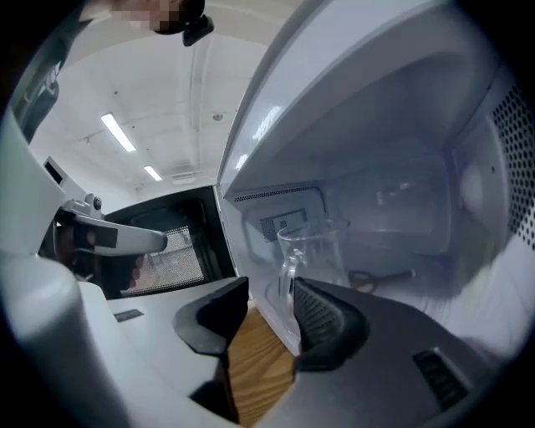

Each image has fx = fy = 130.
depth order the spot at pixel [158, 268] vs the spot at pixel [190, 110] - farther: the spot at pixel [190, 110]
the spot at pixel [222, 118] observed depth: 2.09m
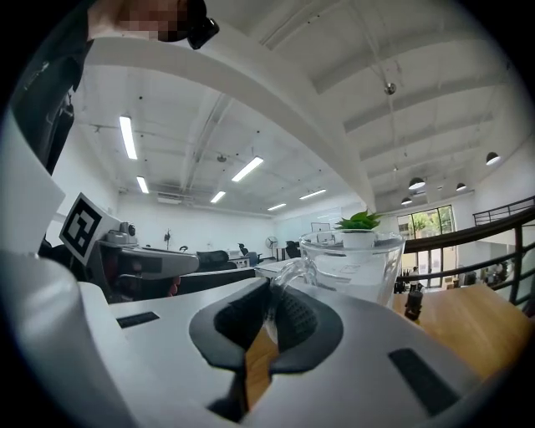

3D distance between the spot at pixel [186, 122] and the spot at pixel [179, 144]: 0.78m
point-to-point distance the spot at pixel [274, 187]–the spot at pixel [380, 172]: 4.60m
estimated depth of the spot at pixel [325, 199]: 5.94m
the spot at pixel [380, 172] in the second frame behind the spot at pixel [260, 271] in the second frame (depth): 3.45m
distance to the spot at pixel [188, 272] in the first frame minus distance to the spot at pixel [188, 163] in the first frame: -4.22m
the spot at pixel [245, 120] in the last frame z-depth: 2.52m
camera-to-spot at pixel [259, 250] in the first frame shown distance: 0.24m
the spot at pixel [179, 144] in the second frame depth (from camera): 2.67m
